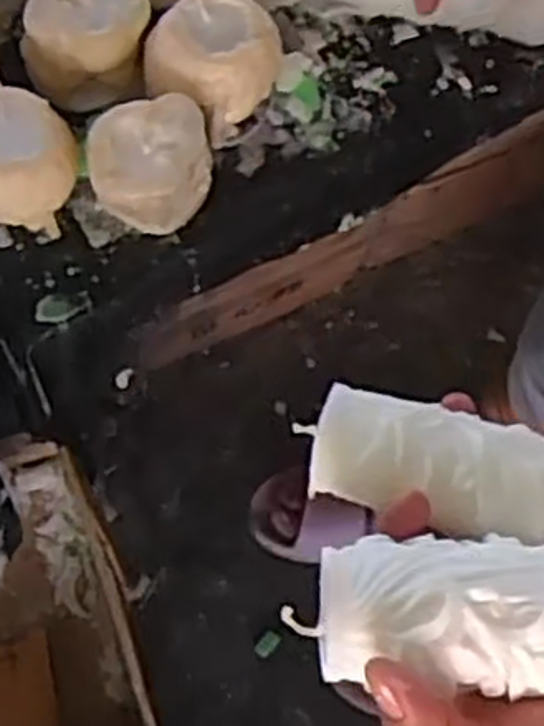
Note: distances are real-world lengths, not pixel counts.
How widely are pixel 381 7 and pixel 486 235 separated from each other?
0.842 metres

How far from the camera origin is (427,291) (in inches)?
56.65

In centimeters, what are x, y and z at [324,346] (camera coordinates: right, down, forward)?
(6.8, -2.5, 141.7)

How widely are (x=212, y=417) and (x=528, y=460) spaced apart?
3.099 ft

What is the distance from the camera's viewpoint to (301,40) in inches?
27.51

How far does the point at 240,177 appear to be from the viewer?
659 millimetres

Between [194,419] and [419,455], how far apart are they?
93.7 cm

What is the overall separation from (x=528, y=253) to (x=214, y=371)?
0.453 m

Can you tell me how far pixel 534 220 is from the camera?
146.0cm

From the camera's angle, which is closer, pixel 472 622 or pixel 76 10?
pixel 472 622

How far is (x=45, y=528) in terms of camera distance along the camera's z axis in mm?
1120

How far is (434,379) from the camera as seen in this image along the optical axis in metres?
1.422

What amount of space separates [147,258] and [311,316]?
2.603 feet

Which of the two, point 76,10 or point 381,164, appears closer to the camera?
point 76,10

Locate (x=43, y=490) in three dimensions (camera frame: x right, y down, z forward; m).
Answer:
(-0.242, 0.133, 1.125)

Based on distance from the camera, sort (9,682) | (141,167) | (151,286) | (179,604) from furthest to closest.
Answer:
(179,604)
(9,682)
(151,286)
(141,167)

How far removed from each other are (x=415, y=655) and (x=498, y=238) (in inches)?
44.01

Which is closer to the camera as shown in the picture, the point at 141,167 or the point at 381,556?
the point at 381,556

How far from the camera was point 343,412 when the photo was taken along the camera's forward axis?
1.538 ft

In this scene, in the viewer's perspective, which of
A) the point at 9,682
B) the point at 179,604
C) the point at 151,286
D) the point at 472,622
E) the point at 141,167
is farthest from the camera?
the point at 179,604

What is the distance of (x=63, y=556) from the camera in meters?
1.113

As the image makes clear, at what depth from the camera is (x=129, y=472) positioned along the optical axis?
1338 mm

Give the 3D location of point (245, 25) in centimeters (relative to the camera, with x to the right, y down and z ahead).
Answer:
(-1.4, -19.8, 60.0)
